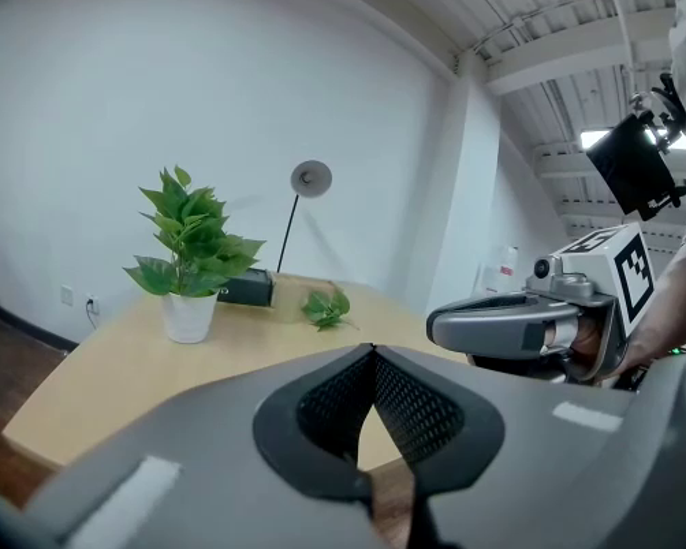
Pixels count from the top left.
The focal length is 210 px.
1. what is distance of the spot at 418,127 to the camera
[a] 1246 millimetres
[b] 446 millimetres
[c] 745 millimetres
a
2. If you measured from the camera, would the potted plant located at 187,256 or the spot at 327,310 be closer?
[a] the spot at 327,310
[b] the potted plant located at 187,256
b
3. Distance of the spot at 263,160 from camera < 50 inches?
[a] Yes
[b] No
a
